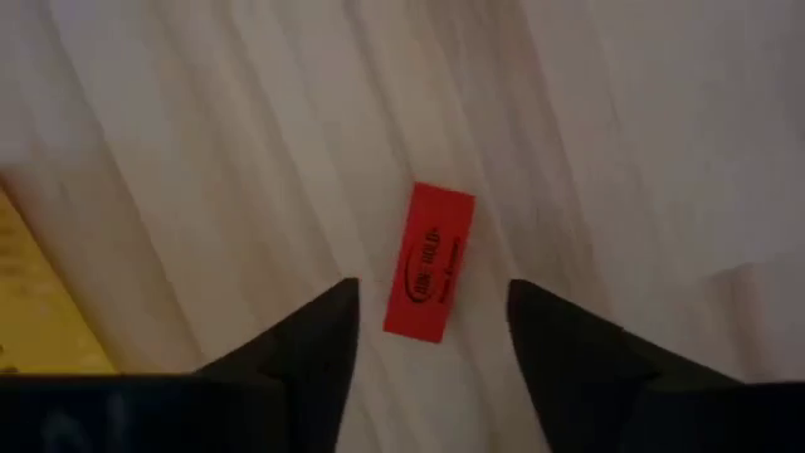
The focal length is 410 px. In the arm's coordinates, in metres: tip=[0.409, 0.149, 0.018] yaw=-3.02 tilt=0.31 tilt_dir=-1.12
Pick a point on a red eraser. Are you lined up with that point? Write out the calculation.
Red eraser: at (429, 262)
Going straight down, the gripper lands at: (443, 286)
Error right in the image: about -0.005 m
Error up in the image: about 0.009 m
Image right, in the arm's axes = (cos(yaw), sin(yaw)) = (cos(-3.02), sin(-3.02)) = (-0.993, -0.121)
Image up, in the arm's axes = (-sin(yaw), cos(yaw)) = (0.121, -0.993)
Move = error right * image right + error up * image up = -0.005 * (-0.993, -0.121) + 0.009 * (0.121, -0.993) = (0.006, -0.008) m
Target = tip + move = (0.409, 0.149) + (0.006, -0.008) = (0.415, 0.141) m
Length of the move = sqrt(0.006^2 + (-0.008)^2) = 0.010 m
Lined up (within 0.02 m)? 0.010 < 0.02, so yes
